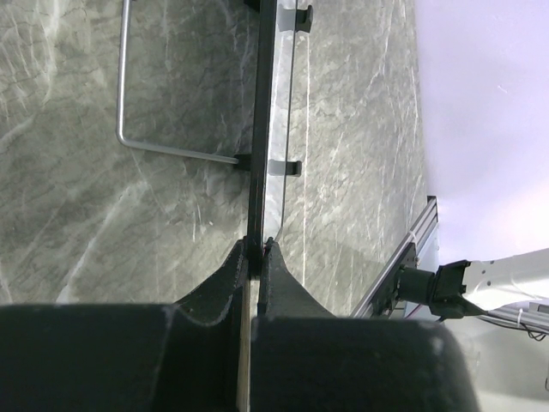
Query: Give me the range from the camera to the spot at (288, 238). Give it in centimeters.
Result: around 37.5 cm
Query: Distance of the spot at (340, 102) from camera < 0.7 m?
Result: yes
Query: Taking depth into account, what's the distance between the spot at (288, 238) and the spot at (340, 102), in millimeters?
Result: around 196 mm
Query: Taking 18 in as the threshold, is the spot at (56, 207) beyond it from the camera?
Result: no
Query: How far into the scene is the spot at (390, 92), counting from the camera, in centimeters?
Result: around 56.5 cm
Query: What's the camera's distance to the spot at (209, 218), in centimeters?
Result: around 28.7 cm
